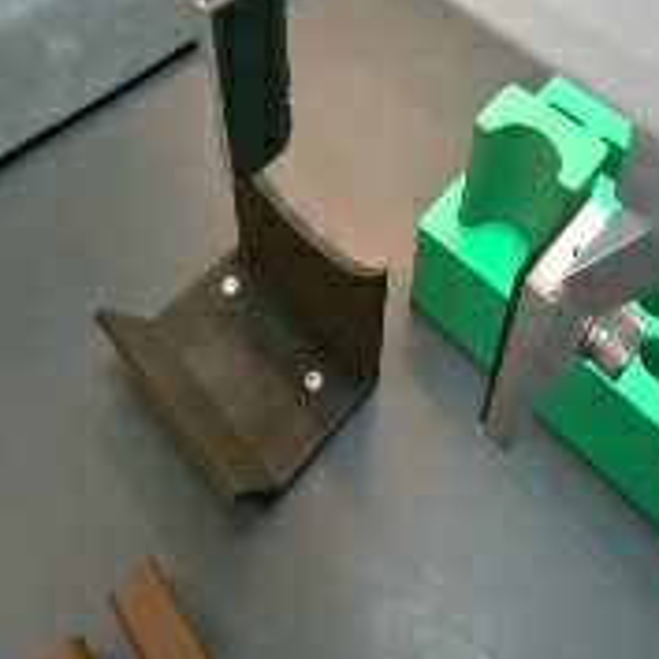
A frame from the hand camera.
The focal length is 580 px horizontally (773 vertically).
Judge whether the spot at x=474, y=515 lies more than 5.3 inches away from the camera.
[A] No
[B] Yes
B
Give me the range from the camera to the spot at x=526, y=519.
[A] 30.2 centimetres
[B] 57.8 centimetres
A
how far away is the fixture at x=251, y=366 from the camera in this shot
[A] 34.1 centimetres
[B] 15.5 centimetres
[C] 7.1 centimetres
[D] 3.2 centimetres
A
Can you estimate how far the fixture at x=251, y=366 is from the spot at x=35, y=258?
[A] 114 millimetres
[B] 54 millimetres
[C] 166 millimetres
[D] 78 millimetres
C
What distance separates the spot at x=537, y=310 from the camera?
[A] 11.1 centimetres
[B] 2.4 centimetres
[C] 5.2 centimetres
A
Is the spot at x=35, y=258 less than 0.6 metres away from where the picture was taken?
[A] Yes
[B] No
A
